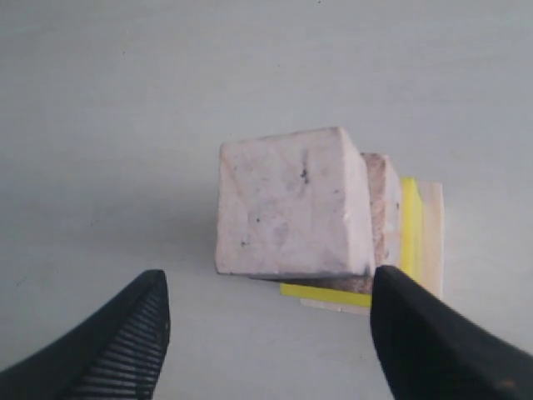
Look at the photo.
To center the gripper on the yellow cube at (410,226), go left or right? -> right
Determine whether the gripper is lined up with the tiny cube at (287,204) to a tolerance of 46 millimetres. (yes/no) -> yes
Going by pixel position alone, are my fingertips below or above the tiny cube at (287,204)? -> below
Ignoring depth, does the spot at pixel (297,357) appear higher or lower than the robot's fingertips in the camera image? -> lower
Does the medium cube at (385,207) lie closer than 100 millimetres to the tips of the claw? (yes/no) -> yes
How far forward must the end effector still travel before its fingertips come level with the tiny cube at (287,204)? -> 0.5 centimetres
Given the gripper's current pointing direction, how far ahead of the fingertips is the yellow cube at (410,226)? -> 6.7 centimetres
